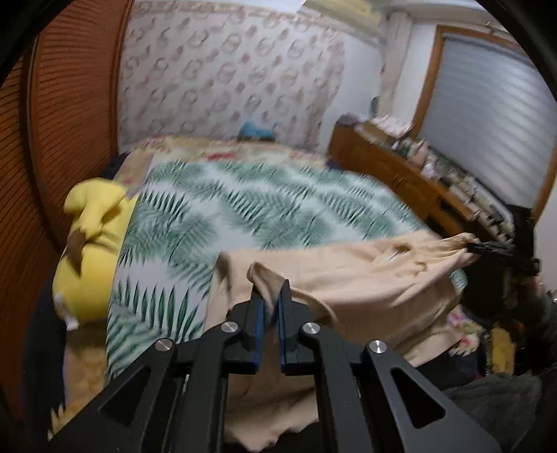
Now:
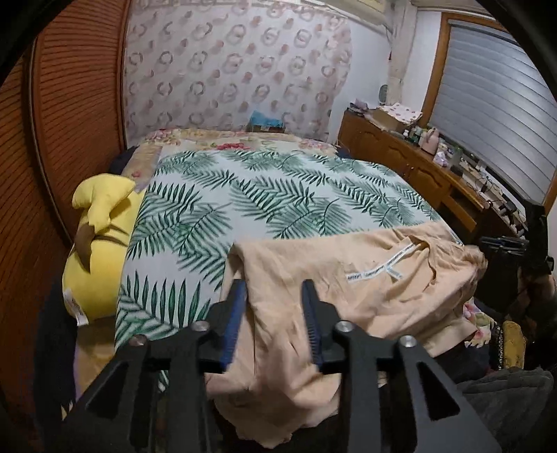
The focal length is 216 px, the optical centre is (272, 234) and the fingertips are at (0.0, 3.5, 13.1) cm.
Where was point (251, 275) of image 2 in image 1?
[236, 285]
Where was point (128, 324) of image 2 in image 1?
[119, 328]
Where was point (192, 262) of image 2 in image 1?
[181, 271]
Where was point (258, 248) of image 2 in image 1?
[244, 259]
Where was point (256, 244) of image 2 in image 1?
[242, 254]
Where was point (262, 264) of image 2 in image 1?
[247, 274]
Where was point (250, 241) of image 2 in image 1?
[237, 251]
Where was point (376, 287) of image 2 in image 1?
[359, 297]
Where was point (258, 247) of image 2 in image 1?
[244, 257]
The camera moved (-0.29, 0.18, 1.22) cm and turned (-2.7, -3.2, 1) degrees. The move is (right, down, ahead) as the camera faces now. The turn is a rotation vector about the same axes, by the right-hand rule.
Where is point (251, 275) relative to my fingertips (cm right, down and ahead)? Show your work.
Match in image 1: (236, 285)
Lens distortion: small
With the camera's turn undone = (236, 285) rotated by (2.7, 3.2, -1) degrees = (249, 275)
Parallax in x = 249 - 251 = -2 px, too small to triangulate
Estimated depth ≈ 23.0 cm
Right of the camera = (x - centre x) · depth / focal length = (251 - 272) · 23.0 / 216 = -2.2 cm
Down from the camera = (y - centre y) · depth / focal length = (275 - 234) · 23.0 / 216 = 4.4 cm
From the fingertips = (right, down, depth) - fingertips = (-2.2, 4.4, 23.0) - (0.0, 3.5, 13.1) = (-2.2, 0.9, 9.9) cm
Between the fingers? no
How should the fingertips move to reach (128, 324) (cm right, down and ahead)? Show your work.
Match in image 1: (119, 328)
Lens distortion: too large to triangulate
Estimated depth ≈ 16.6 cm
Right of the camera ≈ -14.4 cm
Down from the camera ≈ 9.0 cm
From the fingertips = (right, down, depth) - fingertips = (-14.4, 9.0, 16.6) - (0.0, 3.5, 13.1) = (-14.4, 5.5, 3.5) cm
Between the fingers? no
